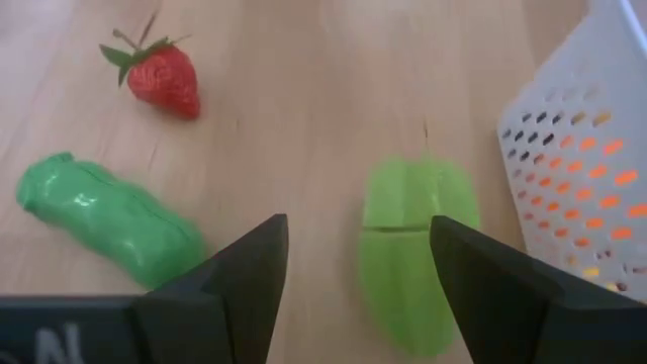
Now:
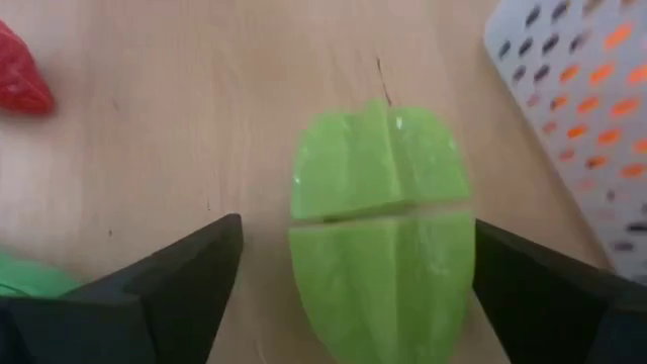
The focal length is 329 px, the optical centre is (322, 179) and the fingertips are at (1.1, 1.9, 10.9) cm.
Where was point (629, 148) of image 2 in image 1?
[565, 218]
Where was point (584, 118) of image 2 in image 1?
[542, 192]
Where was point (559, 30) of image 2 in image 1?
[539, 130]
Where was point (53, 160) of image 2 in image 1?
[189, 149]
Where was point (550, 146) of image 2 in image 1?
[520, 207]
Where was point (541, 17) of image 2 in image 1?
[530, 119]
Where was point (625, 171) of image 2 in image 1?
[557, 233]
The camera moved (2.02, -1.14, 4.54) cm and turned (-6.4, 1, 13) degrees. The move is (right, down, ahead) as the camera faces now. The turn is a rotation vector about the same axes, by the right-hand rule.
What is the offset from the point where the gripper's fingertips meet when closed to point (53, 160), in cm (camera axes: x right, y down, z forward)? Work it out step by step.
Match in image 1: (189, 149)
Lens distortion: small
Without the rotation = (189, 149) rotated by (6.4, -1, -13) degrees = (173, 144)
Disparity in x = 173 - 53 = 120 px
Pixels from centre = 173 - 322 = -149 px
Depth = (focal length * move right - pixels from centre * move ahead) / disparity = (329 * 2.02 - (-149) * 4.54) / 120 = (664.58 - (-676.46)) / 120 = 1341.04 / 120 = 11.2 cm
Right of the camera: about -9.3 cm
Down from the camera: about -0.7 cm
From the fingertips = (right, down, depth) - fingertips = (-9.3, -0.7, 11.2) - (1.1, 1.9, 10.9) = (-10.4, -2.6, 0.3) cm
Would the fingertips close on that exact spot? no
